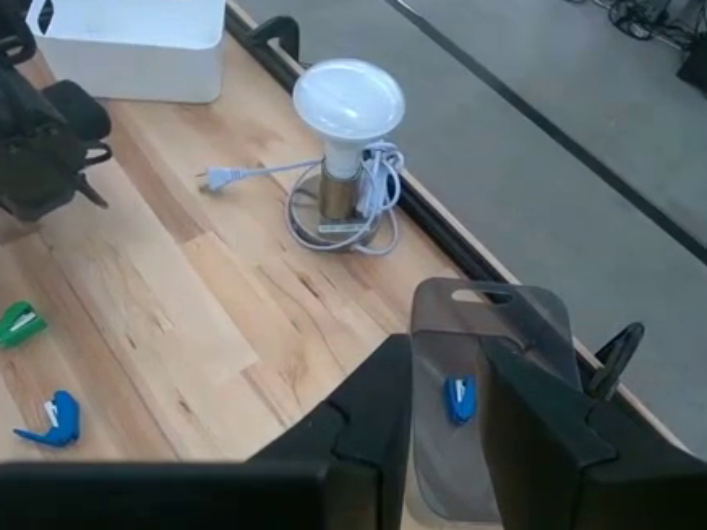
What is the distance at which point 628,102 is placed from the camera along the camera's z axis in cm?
226.0

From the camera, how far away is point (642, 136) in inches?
83.93

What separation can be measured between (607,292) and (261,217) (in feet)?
4.628

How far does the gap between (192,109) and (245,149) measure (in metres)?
0.090

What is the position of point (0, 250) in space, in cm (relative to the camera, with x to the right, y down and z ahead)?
(-32.7, -1.4, 51.6)

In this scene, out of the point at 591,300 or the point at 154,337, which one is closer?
the point at 154,337

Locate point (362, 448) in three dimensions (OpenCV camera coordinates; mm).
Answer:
(1, 22, 62)

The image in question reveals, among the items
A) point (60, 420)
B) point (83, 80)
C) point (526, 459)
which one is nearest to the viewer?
point (526, 459)

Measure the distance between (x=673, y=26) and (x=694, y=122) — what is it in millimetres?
755

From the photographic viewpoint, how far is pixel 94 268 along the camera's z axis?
0.518 metres

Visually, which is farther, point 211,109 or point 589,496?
point 211,109

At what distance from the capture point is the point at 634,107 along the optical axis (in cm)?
224.0

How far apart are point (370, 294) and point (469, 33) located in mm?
2256

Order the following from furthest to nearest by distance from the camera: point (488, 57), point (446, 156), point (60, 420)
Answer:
point (488, 57), point (446, 156), point (60, 420)

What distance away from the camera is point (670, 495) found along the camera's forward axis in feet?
0.137

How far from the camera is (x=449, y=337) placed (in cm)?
51.2

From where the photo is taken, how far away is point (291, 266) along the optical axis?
1.785ft

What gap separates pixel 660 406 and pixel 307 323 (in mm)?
1336

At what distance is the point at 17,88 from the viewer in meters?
0.346

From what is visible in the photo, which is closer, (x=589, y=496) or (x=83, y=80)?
(x=589, y=496)

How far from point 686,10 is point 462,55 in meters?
1.435

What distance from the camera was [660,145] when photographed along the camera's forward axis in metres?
2.115

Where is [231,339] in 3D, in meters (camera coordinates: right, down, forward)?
(-0.110, 0.068, 0.492)
